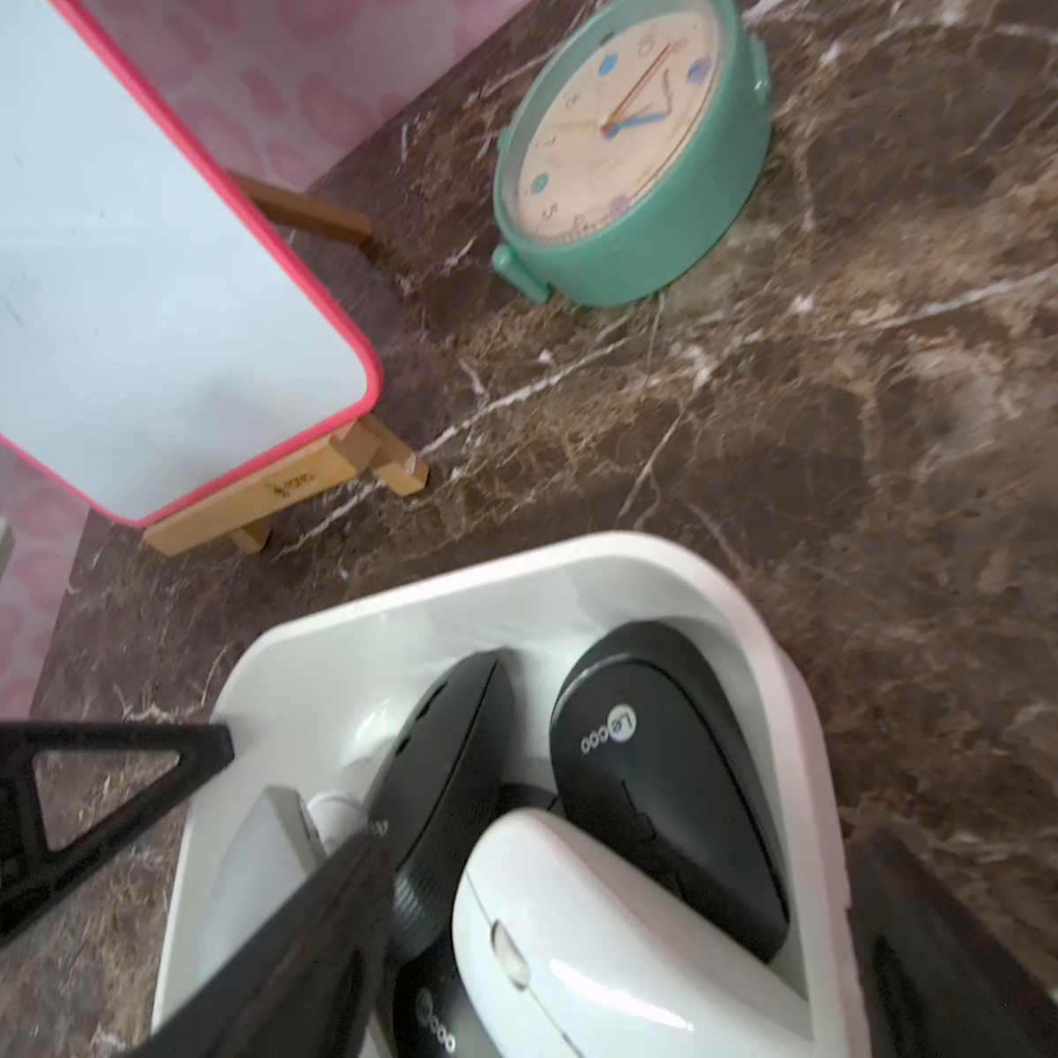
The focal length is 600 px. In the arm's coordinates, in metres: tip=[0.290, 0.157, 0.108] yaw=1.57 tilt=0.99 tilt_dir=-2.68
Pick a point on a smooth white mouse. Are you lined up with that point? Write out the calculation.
Smooth white mouse: pixel (595, 971)
Spot straight below the gripper: (763, 842)
Error right in the picture ≈ -0.027 m
Error up in the picture ≈ -0.023 m
Picture right, in the arm's axes = (cos(yaw), sin(yaw)) = (cos(1.57), sin(1.57)) = (0.001, 1.000)
Picture up, in the arm's axes = (-sin(yaw), cos(yaw)) = (-1.000, 0.001)
Move = error right × picture right + error up × picture up = -0.027 × (0.001, 1.000) + (-0.023) × (-1.000, 0.001) = (0.023, -0.027) m
Target = tip + move = (0.290, 0.157) + (0.023, -0.027) = (0.313, 0.130) m
Length of the move = √(0.023² + (-0.027)²) = 0.035 m
Lined up (within 0.02 m)? 0.035 ≥ 0.02, so no
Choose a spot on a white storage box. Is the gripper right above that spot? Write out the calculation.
White storage box: pixel (323, 690)
Spot straight below the gripper: (763, 842)
Error right in the picture ≈ -0.191 m
Error up in the picture ≈ 0.046 m
Picture right, in the arm's axes = (cos(yaw), sin(yaw)) = (cos(1.57), sin(1.57)) = (0.001, 1.000)
Picture up, in the arm's axes = (-sin(yaw), cos(yaw)) = (-1.000, 0.001)
Move = error right × picture right + error up × picture up = -0.191 × (0.001, 1.000) + 0.046 × (-1.000, 0.001) = (-0.046, -0.191) m
Target = tip + move = (0.290, 0.157) + (-0.046, -0.191) = (0.244, -0.034) m
Length of the move = √((-0.046)² + (-0.191)²) = 0.196 m
Lined up (within 0.02 m)? 0.196 ≥ 0.02, so no
